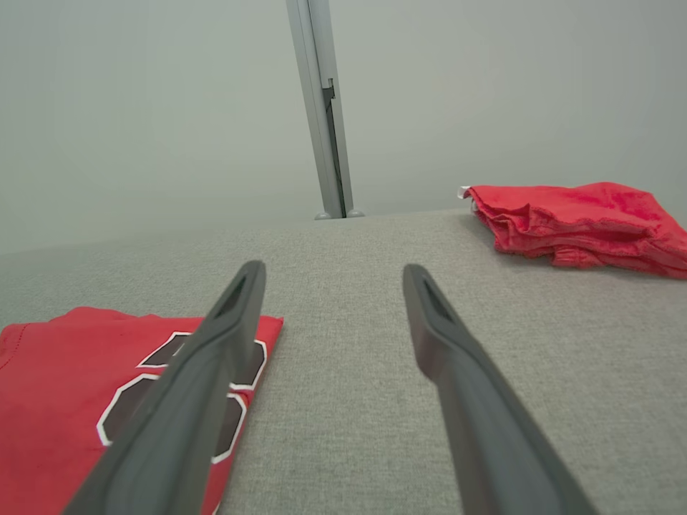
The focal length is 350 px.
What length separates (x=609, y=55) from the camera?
55.6cm

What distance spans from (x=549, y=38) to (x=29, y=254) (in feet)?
2.929

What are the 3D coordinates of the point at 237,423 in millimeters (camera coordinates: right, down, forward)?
(-59, 93, 196)

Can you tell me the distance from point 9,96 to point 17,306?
635 millimetres

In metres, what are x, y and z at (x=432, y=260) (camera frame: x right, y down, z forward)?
(0.083, 0.002, 0.330)

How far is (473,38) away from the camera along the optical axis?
56.7 centimetres

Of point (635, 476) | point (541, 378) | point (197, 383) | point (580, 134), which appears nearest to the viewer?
point (197, 383)

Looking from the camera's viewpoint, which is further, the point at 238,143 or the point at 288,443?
the point at 238,143

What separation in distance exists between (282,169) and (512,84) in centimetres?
45.1

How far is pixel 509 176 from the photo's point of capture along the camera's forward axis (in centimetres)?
68.0

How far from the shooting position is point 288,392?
0.222m

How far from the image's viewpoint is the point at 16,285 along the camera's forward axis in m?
0.412

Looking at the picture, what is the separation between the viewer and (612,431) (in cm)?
17.8

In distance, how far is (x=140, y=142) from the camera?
0.725 meters

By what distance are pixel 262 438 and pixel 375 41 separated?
618mm

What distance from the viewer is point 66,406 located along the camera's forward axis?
197 mm

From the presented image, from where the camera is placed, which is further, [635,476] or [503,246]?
[503,246]

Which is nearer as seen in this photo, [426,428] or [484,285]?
[426,428]

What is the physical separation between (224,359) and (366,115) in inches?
25.43

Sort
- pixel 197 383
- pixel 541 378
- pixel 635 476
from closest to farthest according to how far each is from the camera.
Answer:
pixel 197 383 → pixel 635 476 → pixel 541 378

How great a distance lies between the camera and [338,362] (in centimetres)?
23.6

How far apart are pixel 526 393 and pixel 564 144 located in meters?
0.601

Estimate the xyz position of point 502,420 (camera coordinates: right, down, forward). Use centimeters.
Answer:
(2.8, 2.9, 6.3)
